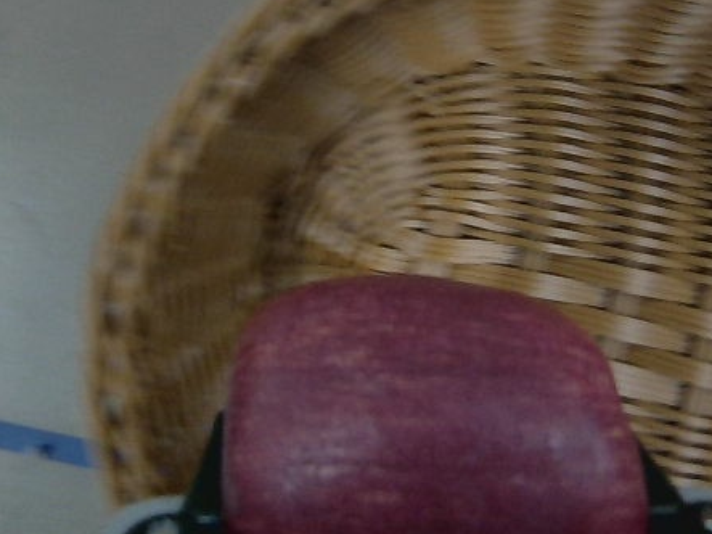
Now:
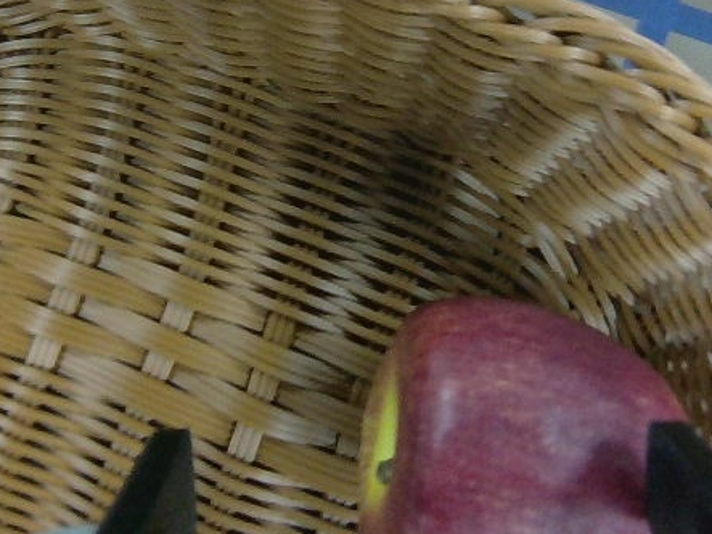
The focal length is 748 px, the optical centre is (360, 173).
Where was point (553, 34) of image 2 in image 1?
out of view
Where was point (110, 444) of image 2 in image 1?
hidden
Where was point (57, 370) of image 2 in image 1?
hidden
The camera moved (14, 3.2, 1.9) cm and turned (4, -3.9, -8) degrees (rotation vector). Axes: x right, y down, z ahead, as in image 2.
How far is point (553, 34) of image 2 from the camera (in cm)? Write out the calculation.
Match in image 1: out of view, so can't triangulate
Estimated depth ≈ 17.5 cm
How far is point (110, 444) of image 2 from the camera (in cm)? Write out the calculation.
Match in image 1: hidden, so can't triangulate
Estimated depth ≈ 22.9 cm
